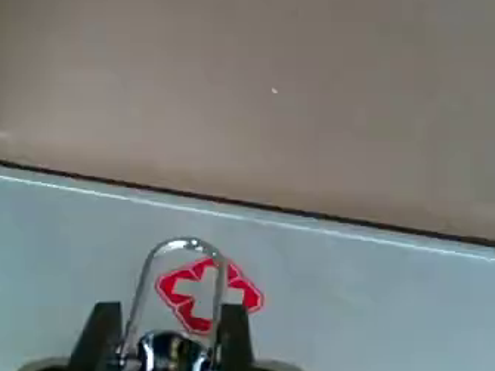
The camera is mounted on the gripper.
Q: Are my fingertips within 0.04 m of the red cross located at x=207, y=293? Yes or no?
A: yes
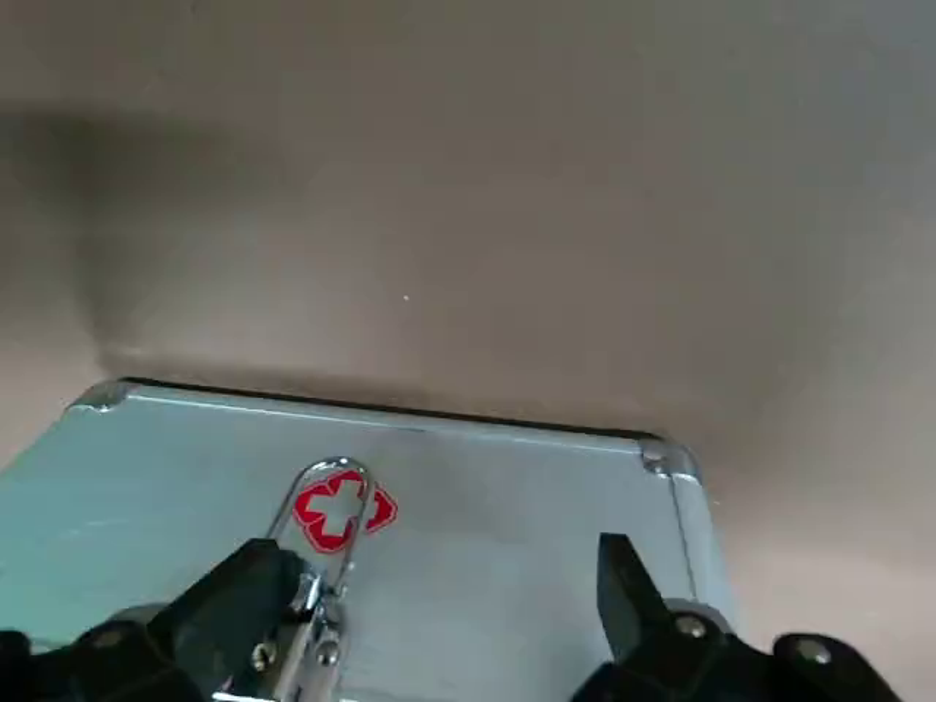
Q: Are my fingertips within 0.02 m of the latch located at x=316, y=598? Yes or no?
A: no
